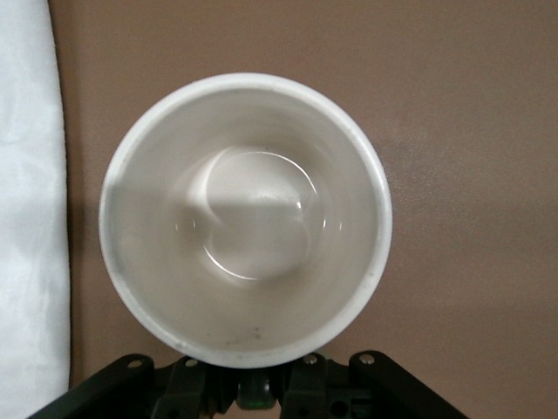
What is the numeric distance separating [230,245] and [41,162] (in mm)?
126

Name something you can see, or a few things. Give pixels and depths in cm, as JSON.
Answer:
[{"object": "mug", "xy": [245, 219], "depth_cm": 18.6}, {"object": "cloth", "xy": [30, 219], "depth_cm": 20.1}]

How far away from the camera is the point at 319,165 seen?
0.161 m

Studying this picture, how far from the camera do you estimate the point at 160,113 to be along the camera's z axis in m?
0.105

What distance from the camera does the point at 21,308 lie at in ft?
0.664

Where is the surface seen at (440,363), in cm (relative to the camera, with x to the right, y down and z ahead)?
(9.1, 8.7, 19.1)

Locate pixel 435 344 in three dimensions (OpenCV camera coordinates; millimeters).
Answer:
(88, 76, 191)

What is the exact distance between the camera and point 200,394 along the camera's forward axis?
9.4cm

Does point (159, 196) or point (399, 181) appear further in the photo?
point (399, 181)

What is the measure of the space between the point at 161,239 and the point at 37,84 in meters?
0.140

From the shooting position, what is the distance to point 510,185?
7.35 inches

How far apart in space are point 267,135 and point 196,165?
1.47 inches

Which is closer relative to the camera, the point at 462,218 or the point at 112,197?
the point at 112,197

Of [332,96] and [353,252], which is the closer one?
[353,252]

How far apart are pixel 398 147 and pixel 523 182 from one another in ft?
0.236

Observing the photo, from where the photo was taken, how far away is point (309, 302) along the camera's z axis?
0.151 m

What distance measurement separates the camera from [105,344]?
205 mm

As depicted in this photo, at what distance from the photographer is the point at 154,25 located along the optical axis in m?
0.197
